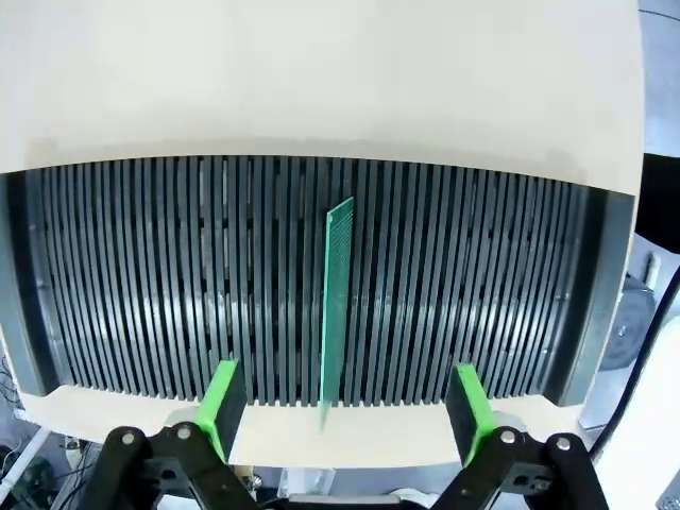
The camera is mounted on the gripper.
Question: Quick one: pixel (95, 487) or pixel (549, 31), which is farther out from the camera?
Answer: pixel (549, 31)

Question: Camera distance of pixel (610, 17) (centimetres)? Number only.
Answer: 21.9

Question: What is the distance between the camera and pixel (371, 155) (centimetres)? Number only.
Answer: 24.6

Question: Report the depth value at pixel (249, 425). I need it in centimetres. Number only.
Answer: 29.9

